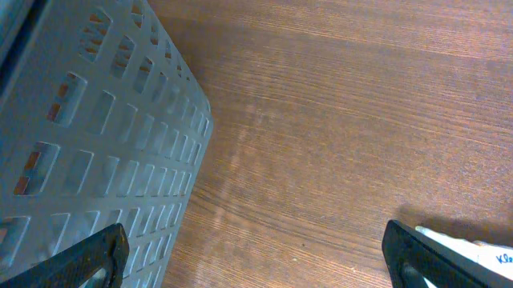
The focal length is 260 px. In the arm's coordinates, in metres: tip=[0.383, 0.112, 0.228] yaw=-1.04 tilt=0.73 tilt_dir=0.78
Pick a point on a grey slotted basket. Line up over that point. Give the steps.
Grey slotted basket: at (106, 117)
Where the gripper would land: (298, 218)
Gap right in the image ≈ -0.099 m
Gap up in the image ≈ 0.064 m
Image right, in the arm's axes = (cos(yaw), sin(yaw)) = (cos(-1.04), sin(-1.04)) = (0.506, -0.862)
Image up, in the arm's axes = (-sin(yaw), cos(yaw)) = (0.862, 0.506)
Move = gap right × image right + gap up × image up = -0.099 × (0.506, -0.862) + 0.064 × (0.862, 0.506) = (0.005, 0.118) m
Goal = tip + move = (0.383, 0.112) + (0.005, 0.118) = (0.388, 0.230) m
Distance to move = √(0.005² + 0.118²) = 0.118 m
Lined up before the move (within 0.02 m)? 0.118 ≥ 0.02, so no
